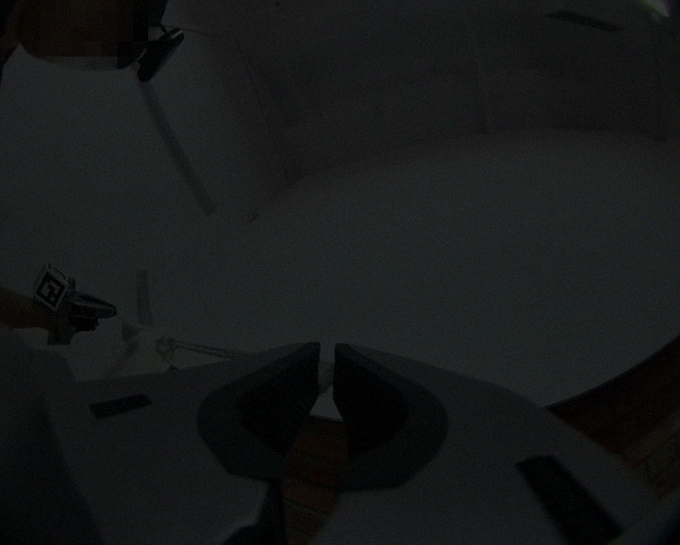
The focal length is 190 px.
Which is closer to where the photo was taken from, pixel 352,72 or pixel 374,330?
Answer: pixel 374,330
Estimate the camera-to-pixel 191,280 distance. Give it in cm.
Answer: 70.7
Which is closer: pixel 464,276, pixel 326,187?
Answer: pixel 464,276
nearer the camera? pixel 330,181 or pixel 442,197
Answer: pixel 442,197
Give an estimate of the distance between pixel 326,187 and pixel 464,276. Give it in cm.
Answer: 106.2
